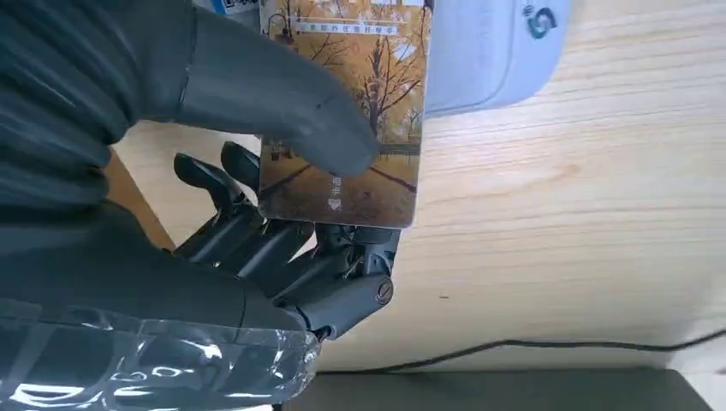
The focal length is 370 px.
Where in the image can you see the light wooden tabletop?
(557,223)

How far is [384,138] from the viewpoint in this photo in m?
0.116

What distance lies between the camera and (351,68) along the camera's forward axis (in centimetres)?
11.2

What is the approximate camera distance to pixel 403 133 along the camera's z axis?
11.6cm

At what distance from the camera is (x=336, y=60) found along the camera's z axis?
112 millimetres

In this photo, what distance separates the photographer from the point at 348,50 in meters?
0.112

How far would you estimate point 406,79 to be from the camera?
11.2 centimetres

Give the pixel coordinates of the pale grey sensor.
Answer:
(491,51)

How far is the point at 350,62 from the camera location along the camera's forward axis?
0.368 feet

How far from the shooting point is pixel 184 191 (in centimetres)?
23.9

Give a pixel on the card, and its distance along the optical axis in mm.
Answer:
(395, 103), 114 mm
